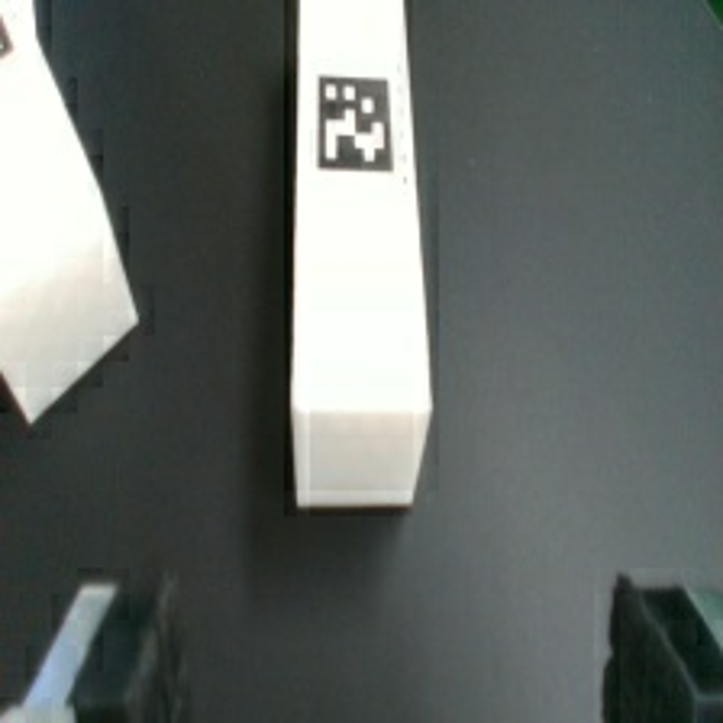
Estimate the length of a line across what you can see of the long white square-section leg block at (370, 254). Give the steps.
True size ≈ 3.2 cm
Edge pixels: (288, 254), (424, 254)
Size in pixels = 424 − 288 = 136 px
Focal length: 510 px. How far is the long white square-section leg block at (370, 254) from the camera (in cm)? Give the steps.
Depth = focal length × true size / size in pixels = 510 × 3.2 / 136 = 12.0 cm
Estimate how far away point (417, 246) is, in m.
0.123
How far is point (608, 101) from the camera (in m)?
0.191
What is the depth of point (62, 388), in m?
0.135
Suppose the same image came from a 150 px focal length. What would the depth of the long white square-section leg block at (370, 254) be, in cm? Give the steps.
Depth = focal length × true size / size in pixels = 150 × 3.2 / 136 = 3.5 cm
